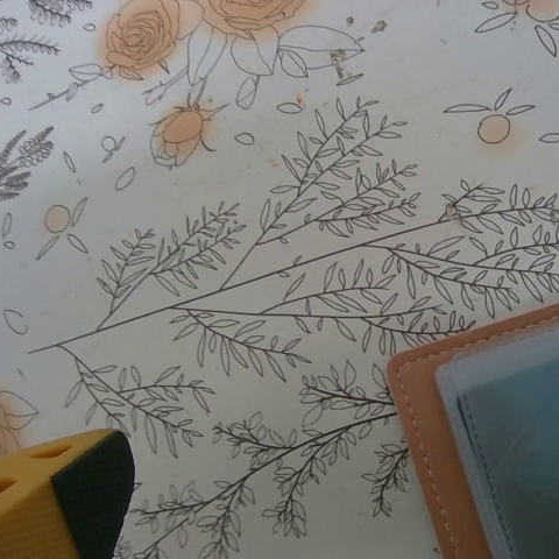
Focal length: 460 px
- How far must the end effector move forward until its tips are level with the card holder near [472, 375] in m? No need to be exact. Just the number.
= 0.02
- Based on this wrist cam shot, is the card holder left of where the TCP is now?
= No
